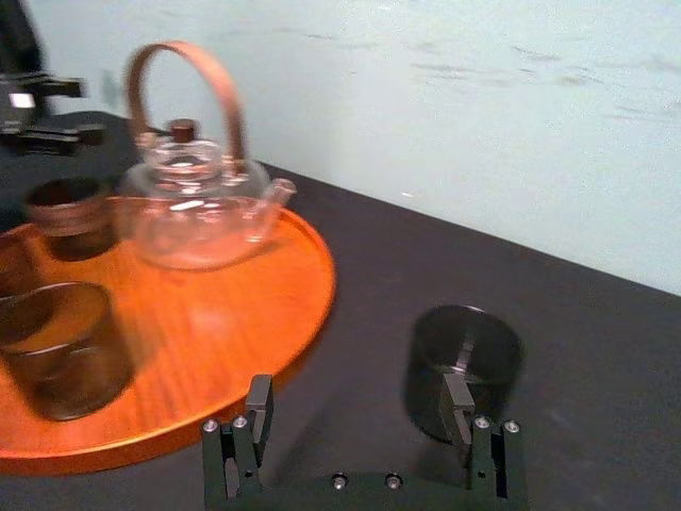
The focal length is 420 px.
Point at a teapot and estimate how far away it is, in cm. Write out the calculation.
Position in the image: (199, 207)
Edge pixels: (202, 268), (216, 60)
Apparent size = sqrt((216 - 202)^2 + (268 - 60)^2) = 208 px
True size: about 17.3 cm
Distance from the camera = focal length * true size / apparent size = 420 * 17.3 / 208 = 34.9 cm
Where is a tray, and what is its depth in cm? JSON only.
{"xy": [204, 330], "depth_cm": 32.7}
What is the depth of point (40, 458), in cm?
21.9
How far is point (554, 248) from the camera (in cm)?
44.0
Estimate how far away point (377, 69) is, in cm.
46.4
